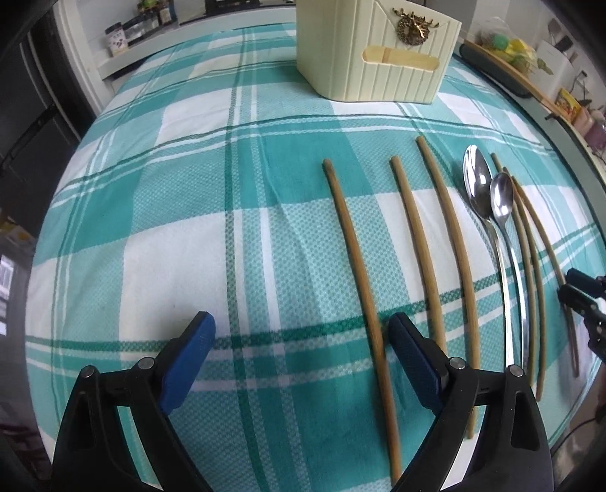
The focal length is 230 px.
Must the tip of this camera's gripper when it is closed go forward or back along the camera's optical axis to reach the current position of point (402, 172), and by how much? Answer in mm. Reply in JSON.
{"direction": "forward", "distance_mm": 21}

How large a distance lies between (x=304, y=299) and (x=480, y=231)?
0.444 ft

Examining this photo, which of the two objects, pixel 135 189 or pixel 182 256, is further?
pixel 135 189

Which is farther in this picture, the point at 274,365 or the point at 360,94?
the point at 360,94

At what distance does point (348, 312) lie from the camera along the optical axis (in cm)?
11.4

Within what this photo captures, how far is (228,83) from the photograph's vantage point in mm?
217

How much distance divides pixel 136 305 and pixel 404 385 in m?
0.156

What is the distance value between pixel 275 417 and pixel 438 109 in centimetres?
32.5

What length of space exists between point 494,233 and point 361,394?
5.86 inches

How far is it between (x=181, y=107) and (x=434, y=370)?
30.0 cm

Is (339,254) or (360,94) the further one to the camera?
(360,94)

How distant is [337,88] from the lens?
182 mm

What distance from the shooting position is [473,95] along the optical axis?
0.247 m

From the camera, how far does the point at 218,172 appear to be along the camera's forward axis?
0.153 meters

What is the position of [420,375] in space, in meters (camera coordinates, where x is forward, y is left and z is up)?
(0.071, -0.046, -0.048)

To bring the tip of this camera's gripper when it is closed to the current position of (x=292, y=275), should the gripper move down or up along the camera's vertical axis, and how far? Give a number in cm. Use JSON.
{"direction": "up", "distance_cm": 2.2}

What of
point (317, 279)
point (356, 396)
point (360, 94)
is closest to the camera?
point (356, 396)

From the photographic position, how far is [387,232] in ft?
0.437

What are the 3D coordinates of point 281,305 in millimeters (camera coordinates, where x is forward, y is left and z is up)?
(115, 10, -28)

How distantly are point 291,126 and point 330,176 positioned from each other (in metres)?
0.065

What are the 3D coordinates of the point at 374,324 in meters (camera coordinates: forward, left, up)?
(0.110, -0.037, -0.037)

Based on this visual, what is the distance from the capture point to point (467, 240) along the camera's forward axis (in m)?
0.130

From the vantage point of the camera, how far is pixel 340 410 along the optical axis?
0.092 metres

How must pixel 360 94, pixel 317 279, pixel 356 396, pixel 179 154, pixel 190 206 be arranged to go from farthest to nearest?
pixel 360 94 → pixel 179 154 → pixel 190 206 → pixel 317 279 → pixel 356 396

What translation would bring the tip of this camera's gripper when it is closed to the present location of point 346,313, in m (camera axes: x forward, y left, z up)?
(-0.017, -0.023, 0.003)

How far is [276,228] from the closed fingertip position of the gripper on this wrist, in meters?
0.050

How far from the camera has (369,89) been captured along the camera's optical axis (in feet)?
0.602
